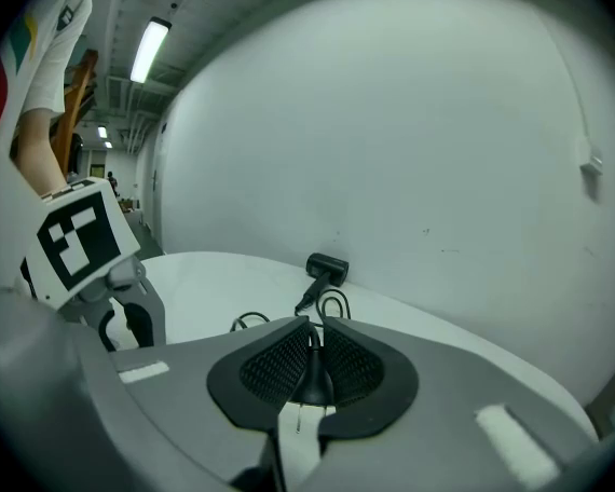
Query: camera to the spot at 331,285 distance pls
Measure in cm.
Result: 45.5 cm
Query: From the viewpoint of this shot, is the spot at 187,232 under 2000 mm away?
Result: yep
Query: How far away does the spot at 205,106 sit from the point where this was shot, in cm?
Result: 81.8 cm
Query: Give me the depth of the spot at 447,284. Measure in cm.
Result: 33.8 cm
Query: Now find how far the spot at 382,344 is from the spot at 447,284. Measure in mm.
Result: 429 mm
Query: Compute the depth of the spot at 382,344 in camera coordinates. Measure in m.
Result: 0.066 m
